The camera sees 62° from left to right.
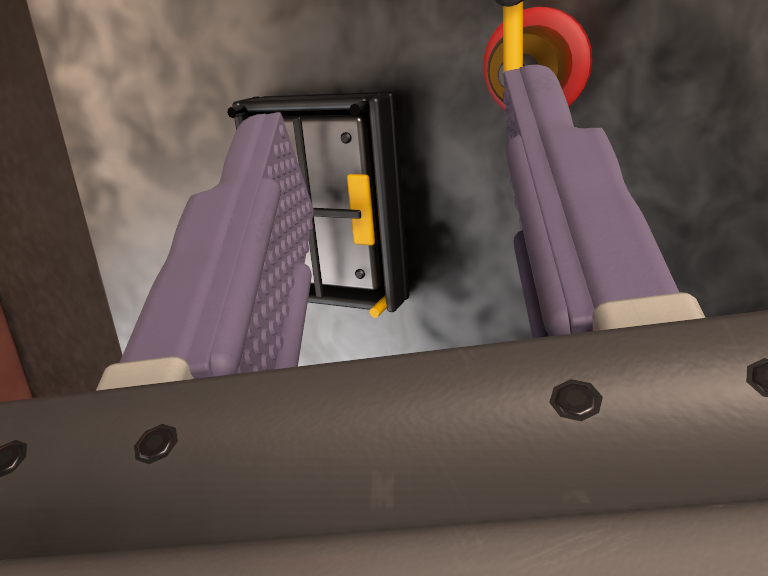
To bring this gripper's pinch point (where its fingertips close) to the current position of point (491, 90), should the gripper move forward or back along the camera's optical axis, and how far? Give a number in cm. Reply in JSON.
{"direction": "forward", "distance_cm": 47.4}

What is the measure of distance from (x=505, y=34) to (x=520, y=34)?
0.039 ft

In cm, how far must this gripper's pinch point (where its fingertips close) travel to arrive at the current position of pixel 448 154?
54.8

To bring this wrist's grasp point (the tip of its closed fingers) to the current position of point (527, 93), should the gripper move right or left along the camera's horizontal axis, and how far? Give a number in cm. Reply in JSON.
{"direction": "right", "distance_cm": 2.4}

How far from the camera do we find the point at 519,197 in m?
0.106

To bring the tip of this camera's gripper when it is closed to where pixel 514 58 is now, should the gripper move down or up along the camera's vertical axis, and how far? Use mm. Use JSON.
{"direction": "up", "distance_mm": 153}

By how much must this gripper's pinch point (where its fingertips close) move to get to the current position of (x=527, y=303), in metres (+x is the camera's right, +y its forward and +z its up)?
(0.023, -0.031, -0.036)

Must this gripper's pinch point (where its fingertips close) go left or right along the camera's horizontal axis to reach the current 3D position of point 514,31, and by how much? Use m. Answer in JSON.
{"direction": "right", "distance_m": 0.100}

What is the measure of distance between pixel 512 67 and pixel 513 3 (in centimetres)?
4.8

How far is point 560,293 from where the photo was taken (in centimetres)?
8.6

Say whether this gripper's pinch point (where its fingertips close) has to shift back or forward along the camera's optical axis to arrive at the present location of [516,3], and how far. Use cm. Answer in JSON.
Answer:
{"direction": "forward", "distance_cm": 34.8}

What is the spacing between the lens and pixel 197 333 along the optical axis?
0.311 ft

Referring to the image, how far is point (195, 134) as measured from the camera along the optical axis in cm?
81.1

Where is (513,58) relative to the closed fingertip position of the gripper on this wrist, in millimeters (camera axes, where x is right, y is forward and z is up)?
(101, 370, 152)

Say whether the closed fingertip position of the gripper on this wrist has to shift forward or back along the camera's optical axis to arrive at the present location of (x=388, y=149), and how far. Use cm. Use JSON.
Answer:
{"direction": "forward", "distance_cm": 52.7}

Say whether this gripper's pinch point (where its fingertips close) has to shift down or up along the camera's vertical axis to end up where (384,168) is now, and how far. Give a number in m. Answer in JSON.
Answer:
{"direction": "up", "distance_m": 0.092}

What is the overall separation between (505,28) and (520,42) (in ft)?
0.054

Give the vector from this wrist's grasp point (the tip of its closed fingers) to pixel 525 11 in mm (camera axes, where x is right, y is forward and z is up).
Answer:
(125, 436, 219)

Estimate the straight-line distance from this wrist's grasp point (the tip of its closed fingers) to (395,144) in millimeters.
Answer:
557

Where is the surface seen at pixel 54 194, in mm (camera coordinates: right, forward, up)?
(-1165, 2272, 331)
